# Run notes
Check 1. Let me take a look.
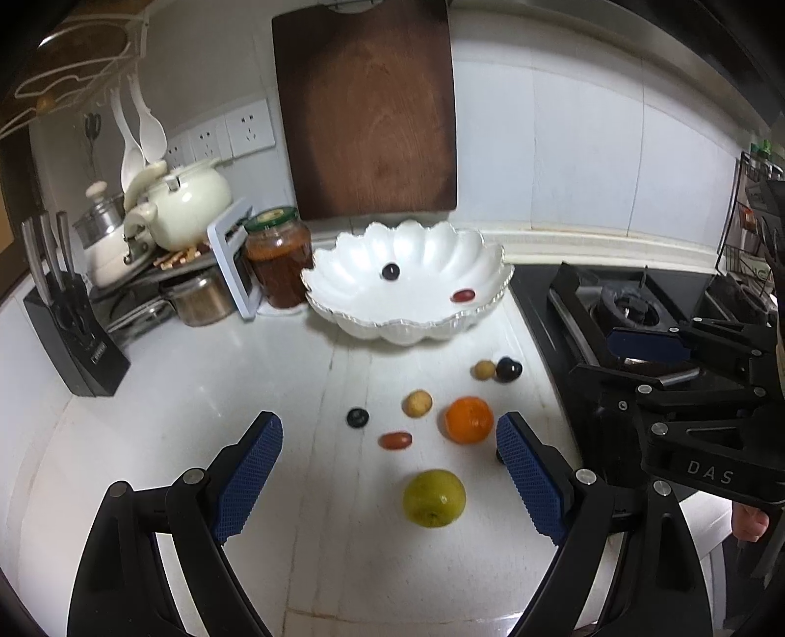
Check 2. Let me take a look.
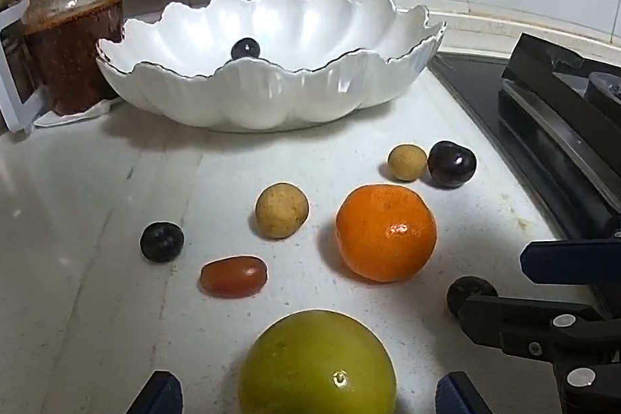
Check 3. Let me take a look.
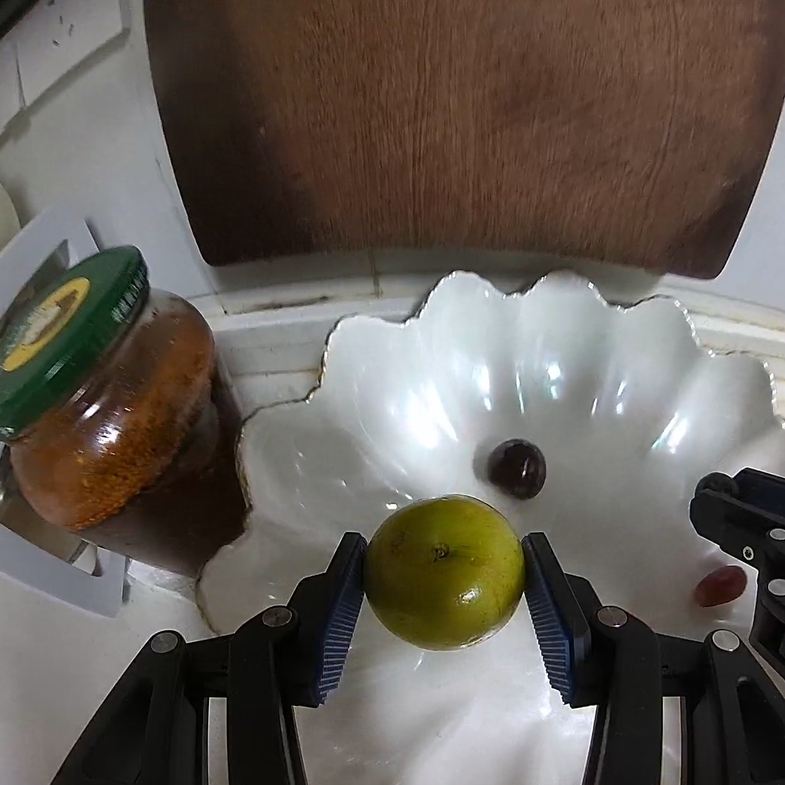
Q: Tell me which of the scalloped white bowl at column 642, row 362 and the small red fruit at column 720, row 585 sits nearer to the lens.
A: small red fruit
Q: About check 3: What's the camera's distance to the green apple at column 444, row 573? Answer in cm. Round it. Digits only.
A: 9
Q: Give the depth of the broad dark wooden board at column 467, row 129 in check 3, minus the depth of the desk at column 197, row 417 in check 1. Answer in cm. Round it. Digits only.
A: -20
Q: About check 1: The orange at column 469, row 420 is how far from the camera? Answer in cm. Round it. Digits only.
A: 25
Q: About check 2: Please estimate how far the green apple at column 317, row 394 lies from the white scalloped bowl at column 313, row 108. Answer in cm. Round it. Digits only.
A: 19
